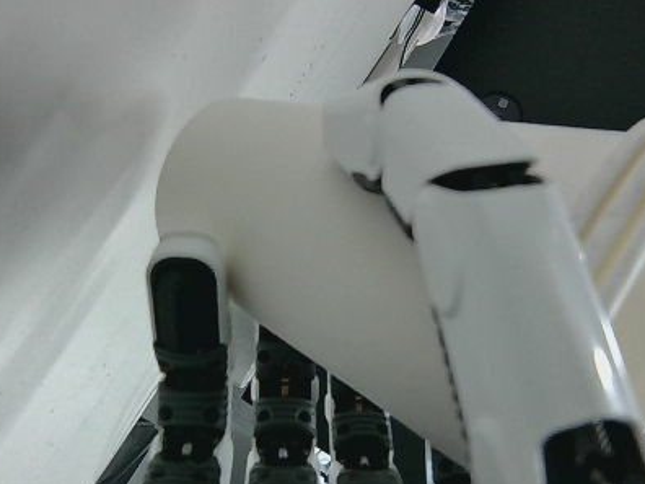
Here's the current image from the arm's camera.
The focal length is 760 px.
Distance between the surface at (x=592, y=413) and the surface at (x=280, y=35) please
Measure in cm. about 24.1 centimetres
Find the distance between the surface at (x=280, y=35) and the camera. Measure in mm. about 292 millimetres
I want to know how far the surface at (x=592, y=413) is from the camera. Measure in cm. about 7.5 centimetres
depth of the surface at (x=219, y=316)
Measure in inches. about 6.5 inches
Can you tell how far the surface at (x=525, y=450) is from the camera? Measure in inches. about 3.0 inches
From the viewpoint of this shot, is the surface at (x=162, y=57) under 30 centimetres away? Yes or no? yes
